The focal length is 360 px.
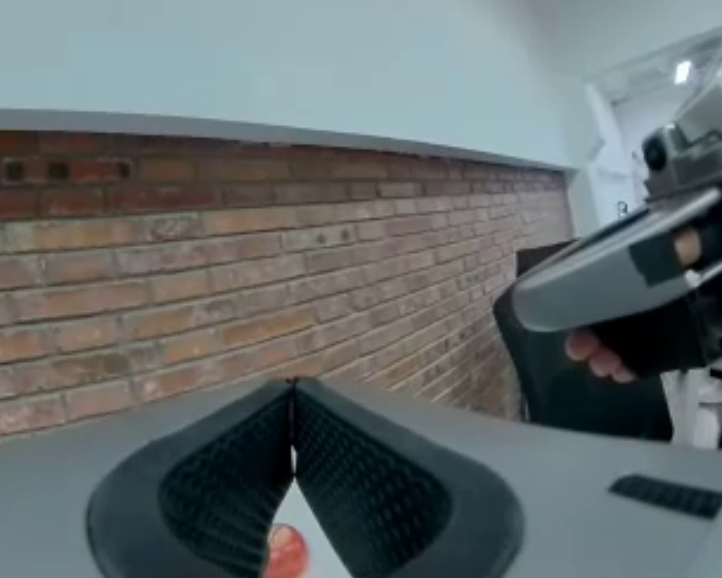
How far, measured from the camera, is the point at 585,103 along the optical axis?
254.9 centimetres

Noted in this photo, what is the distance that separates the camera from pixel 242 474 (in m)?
0.091

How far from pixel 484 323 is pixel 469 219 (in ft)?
1.370

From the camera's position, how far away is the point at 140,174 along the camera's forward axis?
549mm

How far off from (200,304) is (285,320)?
20.1 centimetres

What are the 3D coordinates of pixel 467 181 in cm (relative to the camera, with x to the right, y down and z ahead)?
(44.9, -43.0, 143.3)

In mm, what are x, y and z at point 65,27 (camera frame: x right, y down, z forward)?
(-427, -374, 321)

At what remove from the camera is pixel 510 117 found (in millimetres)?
1554

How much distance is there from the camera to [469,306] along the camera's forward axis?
4.525 ft

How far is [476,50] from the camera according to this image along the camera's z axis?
139.1cm

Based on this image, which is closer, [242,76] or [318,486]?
[318,486]

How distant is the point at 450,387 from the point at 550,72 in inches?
108.36

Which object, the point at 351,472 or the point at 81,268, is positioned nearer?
the point at 351,472

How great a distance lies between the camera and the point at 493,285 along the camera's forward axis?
5.056 ft

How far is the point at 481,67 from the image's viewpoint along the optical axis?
1.391m

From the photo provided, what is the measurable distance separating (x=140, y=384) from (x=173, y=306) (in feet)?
0.506

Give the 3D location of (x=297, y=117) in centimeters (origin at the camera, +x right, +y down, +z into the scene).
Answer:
(-12.0, -34.0, 64.6)

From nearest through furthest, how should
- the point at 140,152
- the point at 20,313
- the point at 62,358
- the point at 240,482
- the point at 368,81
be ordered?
the point at 240,482 → the point at 20,313 → the point at 62,358 → the point at 140,152 → the point at 368,81

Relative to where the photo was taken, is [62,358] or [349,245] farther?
[349,245]

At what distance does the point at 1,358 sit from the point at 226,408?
60.0 cm

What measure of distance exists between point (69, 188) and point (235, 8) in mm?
476

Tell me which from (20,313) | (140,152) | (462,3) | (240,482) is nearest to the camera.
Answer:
(240,482)

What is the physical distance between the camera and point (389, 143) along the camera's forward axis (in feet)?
2.981
